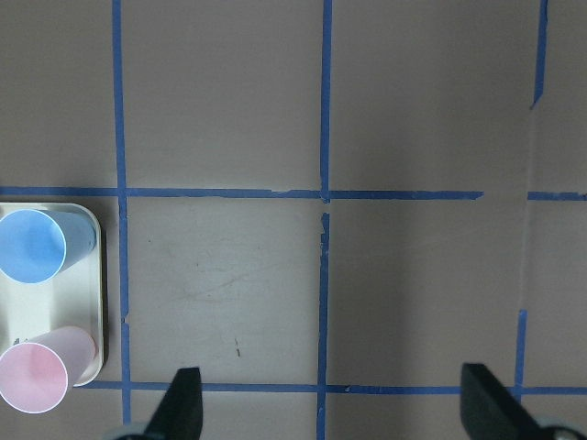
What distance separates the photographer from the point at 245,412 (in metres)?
0.527

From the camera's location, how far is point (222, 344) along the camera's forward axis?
0.517m

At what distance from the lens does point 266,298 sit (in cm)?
51.0

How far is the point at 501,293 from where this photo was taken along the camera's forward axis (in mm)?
510

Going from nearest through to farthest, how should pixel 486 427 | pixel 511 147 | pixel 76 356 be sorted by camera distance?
pixel 486 427 → pixel 76 356 → pixel 511 147

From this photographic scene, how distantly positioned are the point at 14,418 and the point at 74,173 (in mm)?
318

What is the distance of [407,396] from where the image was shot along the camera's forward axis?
52.4 centimetres

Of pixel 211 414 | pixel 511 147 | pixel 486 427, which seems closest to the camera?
pixel 486 427

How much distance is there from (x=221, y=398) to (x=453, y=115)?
43.4cm

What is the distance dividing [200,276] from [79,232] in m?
0.139

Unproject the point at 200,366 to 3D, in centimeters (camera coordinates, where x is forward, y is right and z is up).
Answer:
(51.9, -12.2, -17.9)

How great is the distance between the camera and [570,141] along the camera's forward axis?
487mm

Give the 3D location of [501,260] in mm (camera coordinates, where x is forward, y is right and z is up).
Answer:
(505, 236, -49)

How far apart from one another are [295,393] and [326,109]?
1.120 feet

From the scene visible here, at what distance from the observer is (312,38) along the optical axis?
474 mm

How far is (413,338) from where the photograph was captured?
0.517 meters

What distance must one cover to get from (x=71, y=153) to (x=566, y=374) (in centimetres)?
64.7

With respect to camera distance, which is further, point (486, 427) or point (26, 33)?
point (26, 33)

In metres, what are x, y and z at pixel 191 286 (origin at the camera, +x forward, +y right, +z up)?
(0.509, -0.131, -0.080)

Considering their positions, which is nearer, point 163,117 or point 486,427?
point 486,427

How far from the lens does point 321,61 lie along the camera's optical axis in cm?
47.7

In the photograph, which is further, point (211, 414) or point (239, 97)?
point (211, 414)

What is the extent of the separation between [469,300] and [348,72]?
30.1 centimetres
